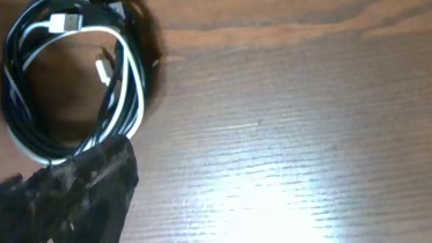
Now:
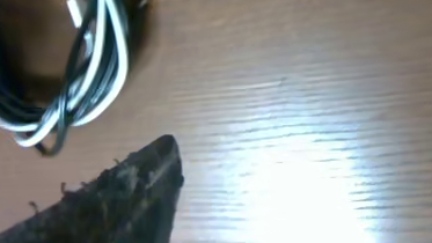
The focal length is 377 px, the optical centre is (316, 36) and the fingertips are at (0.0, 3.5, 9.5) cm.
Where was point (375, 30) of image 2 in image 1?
[330, 83]
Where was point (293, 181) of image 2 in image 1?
[268, 200]
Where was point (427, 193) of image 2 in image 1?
[371, 206]
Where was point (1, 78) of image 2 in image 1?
[34, 122]
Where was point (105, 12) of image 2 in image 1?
[129, 68]
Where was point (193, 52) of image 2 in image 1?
[193, 101]
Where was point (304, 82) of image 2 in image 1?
[276, 123]
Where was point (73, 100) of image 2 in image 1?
[100, 138]
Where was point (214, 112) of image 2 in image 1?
[207, 147]
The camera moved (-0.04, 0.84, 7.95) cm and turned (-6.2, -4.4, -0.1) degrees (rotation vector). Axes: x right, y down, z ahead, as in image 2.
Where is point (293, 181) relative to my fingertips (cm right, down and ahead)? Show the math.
Same point in image 1: (268, 200)
Lens distortion: small
With the camera's turn undone = (268, 200) rotated by (6.2, 4.4, 0.1) degrees = (298, 153)
Disparity in y = 153 − 181 = -28 px
Pixels from centre = 153 − 36 = 117 px
Depth = (focal length × move down − pixels from centre × move ahead) / disparity = (377 × 0.84 − 117 × 7.95) / (-28) = (316.68 − 930.15) / (-28) = -613.47 / (-28) = 21.9 cm
Right of the camera = (x − centre x) × depth / focal length = (293 − 316) × 21.9 / 377 = -1.3 cm
Down from the camera = (y − centre y) × depth / focal length = (181 − 36) × 21.9 / 377 = 8.4 cm
From the fingertips = (right, down, depth) − fingertips = (-1.3, 8.4, 21.9) − (0.0, 3.5, 9.5) = (-1.3, 4.9, 12.4) cm
Between the fingers? no
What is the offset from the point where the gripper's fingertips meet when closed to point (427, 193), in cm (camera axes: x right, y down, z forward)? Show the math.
Same point in image 1: (371, 206)
Lens distortion: small
With the camera's turn undone = (371, 206) rotated by (6.2, 4.4, 0.1) degrees = (398, 161)
Disparity in y = 161 − 193 = -32 px
Pixels from centre = 161 − 36 = 125 px
Depth = (focal length × move down − pixels from centre × move ahead) / disparity = (377 × 0.84 − 125 × 7.95) / (-32) = (316.68 − 993.75) / (-32) = -677.07 / (-32) = 21.2 cm
Right of the camera = (x − centre x) × depth / focal length = (427 − 316) × 21.2 / 377 = 6.2 cm
Down from the camera = (y − centre y) × depth / focal length = (193 − 36) × 21.2 / 377 = 8.8 cm
From the fingertips = (right, down, depth) − fingertips = (6.2, 8.8, 21.2) − (0.0, 3.5, 9.5) = (6.2, 5.3, 11.7) cm
Between the fingers? no
